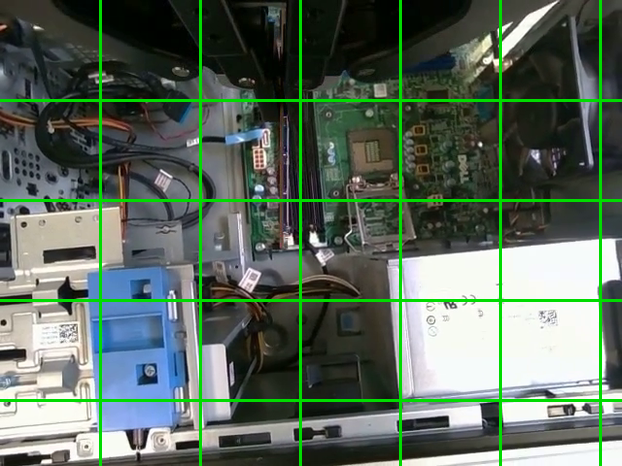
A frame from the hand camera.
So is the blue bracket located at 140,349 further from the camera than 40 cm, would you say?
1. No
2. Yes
1. No
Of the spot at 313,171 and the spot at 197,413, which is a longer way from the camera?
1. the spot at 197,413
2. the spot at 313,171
2. the spot at 313,171
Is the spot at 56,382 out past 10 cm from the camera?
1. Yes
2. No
1. Yes
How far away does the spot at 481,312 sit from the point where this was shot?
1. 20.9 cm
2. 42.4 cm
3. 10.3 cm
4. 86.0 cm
1. 20.9 cm
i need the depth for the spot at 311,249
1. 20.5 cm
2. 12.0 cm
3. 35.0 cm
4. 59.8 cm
3. 35.0 cm
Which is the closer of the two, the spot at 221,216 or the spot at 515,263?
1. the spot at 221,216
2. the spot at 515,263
2. the spot at 515,263
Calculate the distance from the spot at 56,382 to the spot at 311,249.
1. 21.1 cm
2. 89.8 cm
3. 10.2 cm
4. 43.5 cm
1. 21.1 cm
